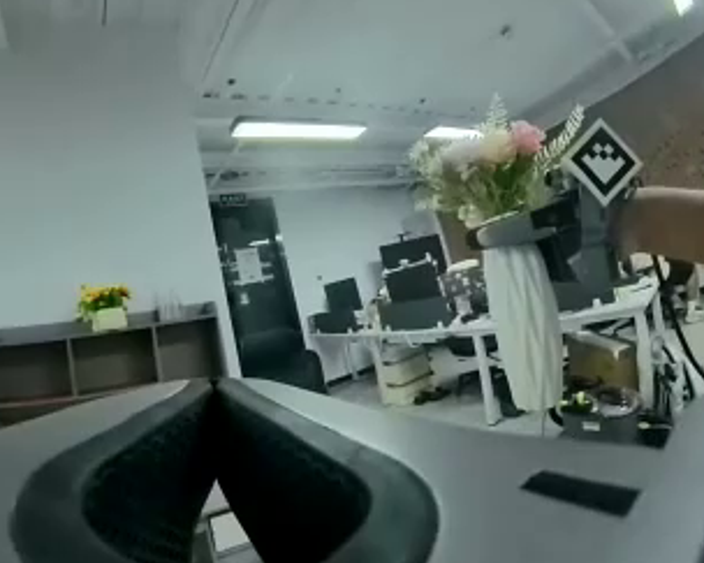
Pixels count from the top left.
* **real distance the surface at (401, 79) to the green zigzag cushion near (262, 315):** Not found
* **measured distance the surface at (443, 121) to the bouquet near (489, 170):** 13.6 ft
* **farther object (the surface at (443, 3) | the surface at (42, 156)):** The surface at (443, 3)
